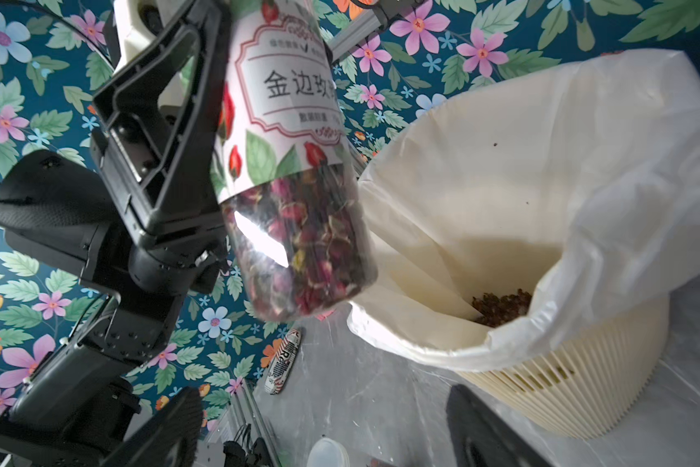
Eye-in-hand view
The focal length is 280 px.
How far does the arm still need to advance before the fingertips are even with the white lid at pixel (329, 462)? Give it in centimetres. Still 12.0 centimetres.
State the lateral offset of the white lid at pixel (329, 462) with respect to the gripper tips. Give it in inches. My estimate is 0.5 inches right.
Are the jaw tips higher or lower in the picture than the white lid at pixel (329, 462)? In the picture, the jaw tips appear higher than the white lid at pixel (329, 462).
